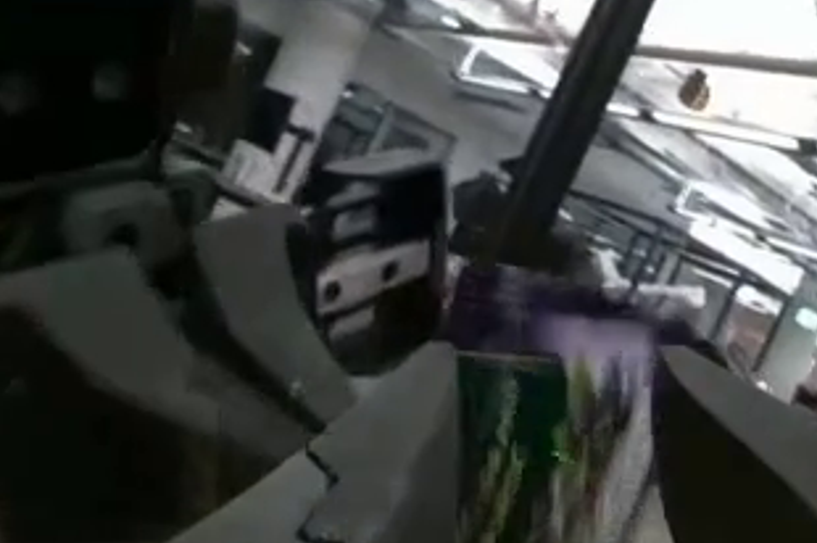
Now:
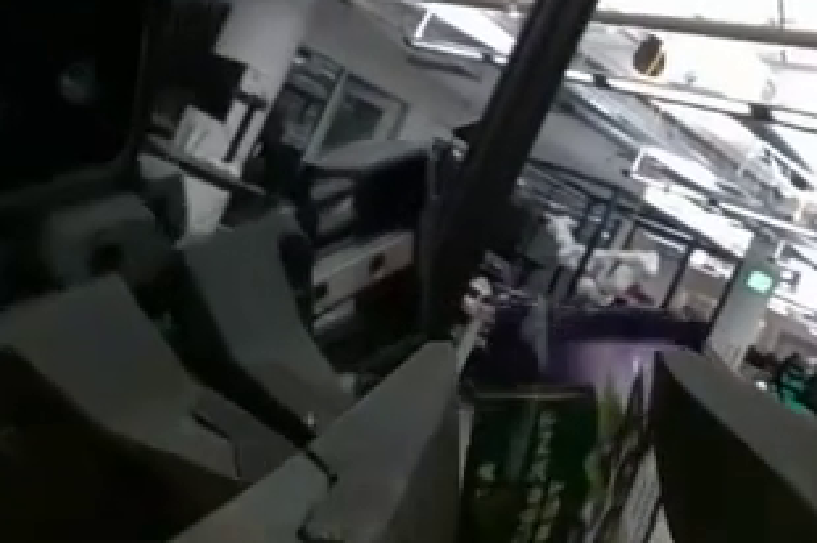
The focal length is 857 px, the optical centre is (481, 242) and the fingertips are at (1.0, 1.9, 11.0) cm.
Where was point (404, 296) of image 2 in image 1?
[421, 305]
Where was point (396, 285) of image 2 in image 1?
[411, 294]
